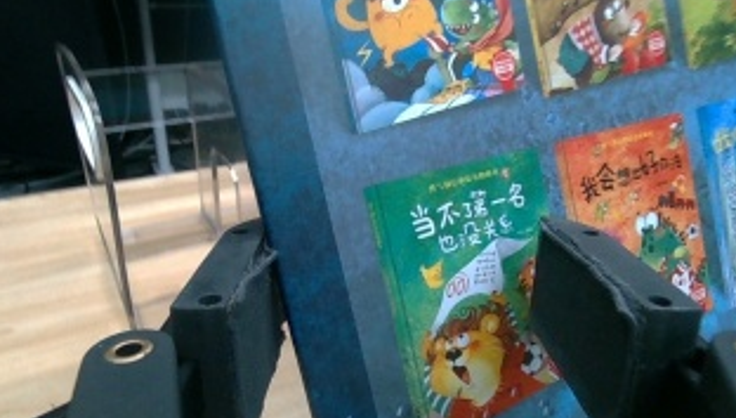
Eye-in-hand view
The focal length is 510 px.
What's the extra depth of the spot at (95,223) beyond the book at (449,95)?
Around 30.8 centimeters deeper.
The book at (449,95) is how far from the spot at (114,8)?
Around 180.9 centimeters, point to point.
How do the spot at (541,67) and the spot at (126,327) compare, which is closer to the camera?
That's the spot at (541,67).
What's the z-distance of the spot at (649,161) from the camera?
That's 10.9 centimeters.
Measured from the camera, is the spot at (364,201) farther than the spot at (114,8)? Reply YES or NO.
NO
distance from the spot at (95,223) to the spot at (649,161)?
I get 40.2 centimeters.
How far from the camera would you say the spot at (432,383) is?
Around 8.8 centimeters.
